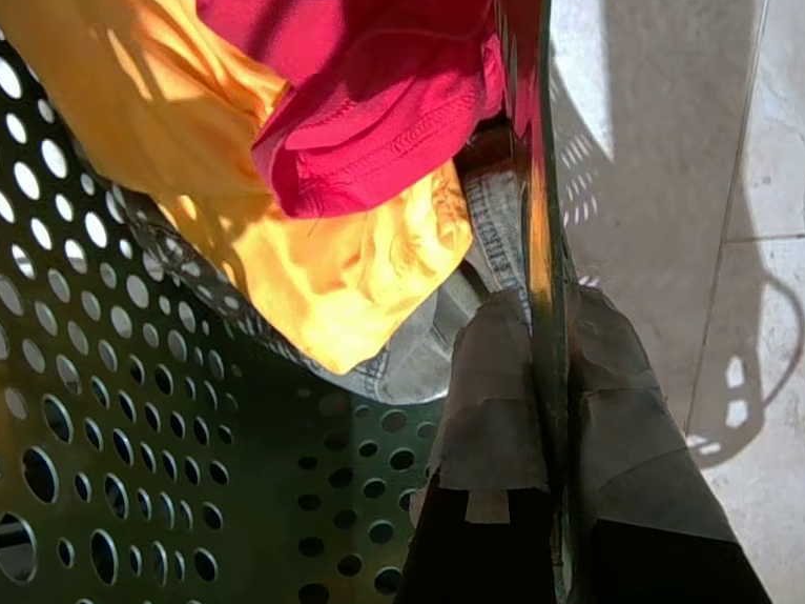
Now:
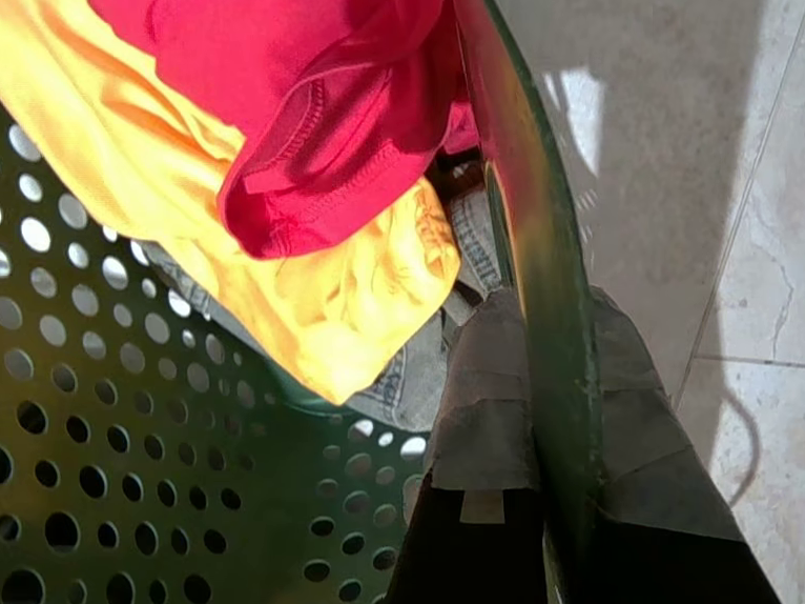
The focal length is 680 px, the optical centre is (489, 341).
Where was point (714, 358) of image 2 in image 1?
[744, 240]
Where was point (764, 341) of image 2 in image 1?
[794, 215]
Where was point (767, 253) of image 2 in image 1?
[784, 124]
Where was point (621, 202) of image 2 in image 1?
[628, 98]
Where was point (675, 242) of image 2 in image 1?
[688, 129]
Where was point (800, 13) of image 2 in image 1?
out of view
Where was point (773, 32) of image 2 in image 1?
out of view
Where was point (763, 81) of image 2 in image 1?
out of view
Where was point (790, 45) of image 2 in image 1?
out of view
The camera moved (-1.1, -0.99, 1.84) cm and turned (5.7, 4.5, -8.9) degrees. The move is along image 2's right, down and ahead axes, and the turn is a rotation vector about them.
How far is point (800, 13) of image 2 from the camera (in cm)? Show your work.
In image 1: out of view, so can't triangulate
Estimated depth ≈ 39.9 cm
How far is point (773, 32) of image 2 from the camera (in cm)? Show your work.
In image 1: out of view, so can't triangulate
Estimated depth ≈ 40.4 cm
